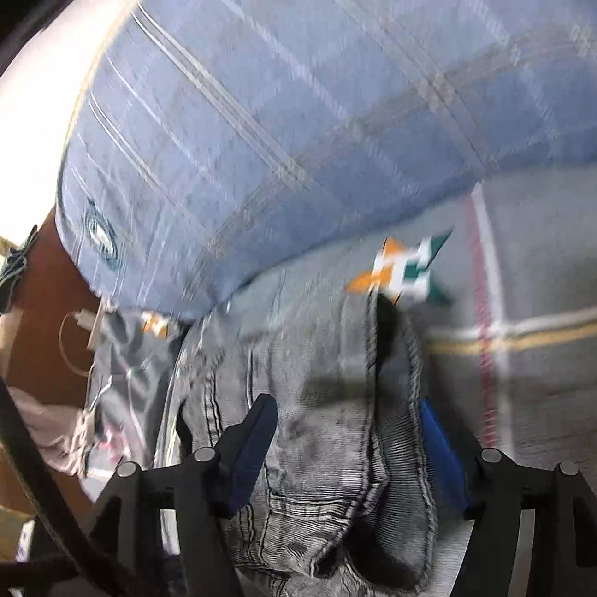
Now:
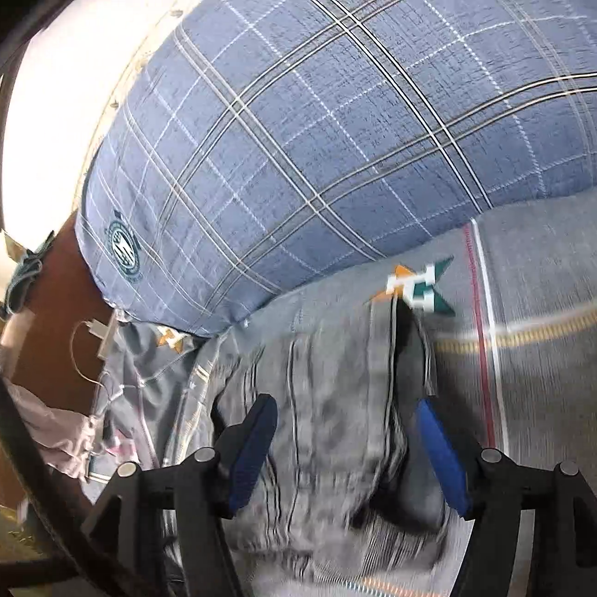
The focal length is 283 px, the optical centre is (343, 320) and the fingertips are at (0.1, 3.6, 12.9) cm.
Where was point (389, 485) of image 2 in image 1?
[367, 519]
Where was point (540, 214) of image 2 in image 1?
[555, 184]
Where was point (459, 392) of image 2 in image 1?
[456, 401]
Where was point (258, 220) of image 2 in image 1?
[230, 195]
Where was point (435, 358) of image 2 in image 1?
[428, 361]
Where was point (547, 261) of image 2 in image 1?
[563, 245]
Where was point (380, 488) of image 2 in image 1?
[356, 524]
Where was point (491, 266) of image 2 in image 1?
[496, 246]
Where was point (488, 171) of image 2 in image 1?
[493, 131]
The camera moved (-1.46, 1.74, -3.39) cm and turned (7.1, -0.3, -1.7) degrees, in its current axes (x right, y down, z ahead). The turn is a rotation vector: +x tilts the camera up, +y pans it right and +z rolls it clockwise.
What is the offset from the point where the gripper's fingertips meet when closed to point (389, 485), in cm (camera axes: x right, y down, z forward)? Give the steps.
In image 1: (367, 519)
Lens distortion: too large to triangulate
Depth by eye ≈ 16.2 cm
Right of the camera ≈ 3.1 cm
Down from the camera ≈ 10.9 cm
From the fingertips = (right, down, depth) - fingertips = (3.1, 10.9, 16.2) - (0.1, 3.6, 12.9) = (3.0, 7.3, 3.3) cm
Would closing now pinch that exact spot? no
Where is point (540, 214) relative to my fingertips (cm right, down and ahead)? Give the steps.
In image 1: (555, 184)
Lens distortion: too large to triangulate
Depth by eye ≈ 19.5 cm
Right of the camera ≈ 17.8 cm
Down from the camera ≈ -9.6 cm
From the fingertips = (right, down, depth) - fingertips = (17.8, -9.6, 19.5) - (0.1, 3.6, 12.9) = (17.7, -13.2, 6.6) cm
Would closing now pinch that exact spot? no
